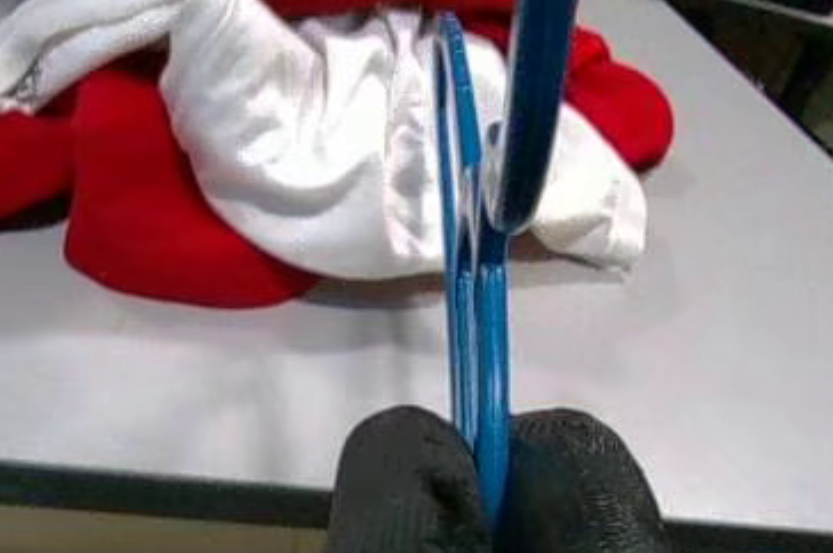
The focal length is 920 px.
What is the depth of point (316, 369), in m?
0.266
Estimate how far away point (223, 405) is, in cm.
24.3
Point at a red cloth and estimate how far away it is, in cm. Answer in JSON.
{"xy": [147, 234], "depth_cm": 27.0}
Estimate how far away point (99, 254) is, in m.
0.269
